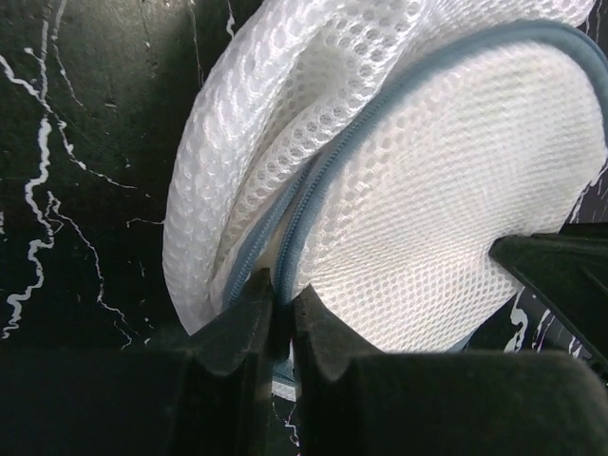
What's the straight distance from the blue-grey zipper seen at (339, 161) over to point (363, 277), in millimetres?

59 mm

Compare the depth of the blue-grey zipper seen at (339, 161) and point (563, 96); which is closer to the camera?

the blue-grey zipper seen at (339, 161)

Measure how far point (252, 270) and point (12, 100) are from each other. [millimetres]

78 mm

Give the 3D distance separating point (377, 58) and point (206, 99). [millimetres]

45 mm

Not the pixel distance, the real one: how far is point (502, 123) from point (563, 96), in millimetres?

27 mm

